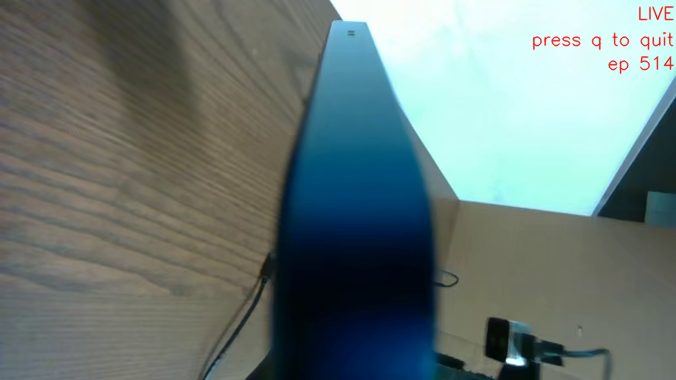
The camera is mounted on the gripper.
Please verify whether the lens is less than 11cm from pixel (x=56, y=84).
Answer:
no
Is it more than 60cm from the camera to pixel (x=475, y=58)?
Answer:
no
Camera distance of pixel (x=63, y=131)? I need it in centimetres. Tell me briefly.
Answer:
The depth of pixel (x=63, y=131) is 20.2cm.
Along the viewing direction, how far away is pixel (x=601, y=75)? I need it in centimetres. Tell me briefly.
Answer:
Pixel (x=601, y=75) sits 41.6cm from the camera.
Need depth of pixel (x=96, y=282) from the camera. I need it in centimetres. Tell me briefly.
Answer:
Seen from the camera, pixel (x=96, y=282) lies at a depth of 22.8cm.
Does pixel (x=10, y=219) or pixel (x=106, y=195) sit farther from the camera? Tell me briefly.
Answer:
Measured from the camera, the farther of pixel (x=10, y=219) and pixel (x=106, y=195) is pixel (x=106, y=195).
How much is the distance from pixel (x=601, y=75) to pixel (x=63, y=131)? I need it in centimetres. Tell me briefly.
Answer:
A straight line from pixel (x=601, y=75) to pixel (x=63, y=131) would be 54.0cm long.
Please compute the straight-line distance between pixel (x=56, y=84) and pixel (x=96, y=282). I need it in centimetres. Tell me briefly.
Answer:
From pixel (x=56, y=84) to pixel (x=96, y=282) it is 12.7cm.
